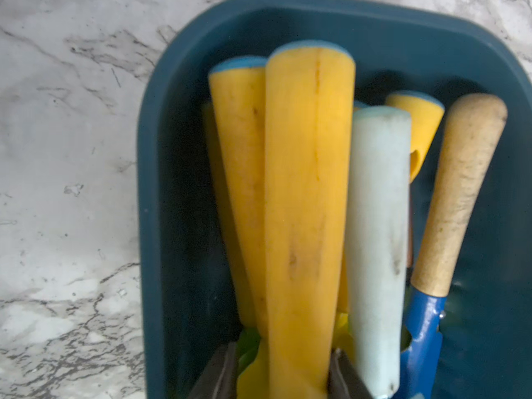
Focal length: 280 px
From the camera's perspective, should a hand pushing the wooden handle near (457, 195) sideways away from the gripper start on its right or left side?
Left.

If the gripper moves left in the camera's view, relative to the wooden handle near (457, 195) is it heading away from it or toward it?
Away from it.

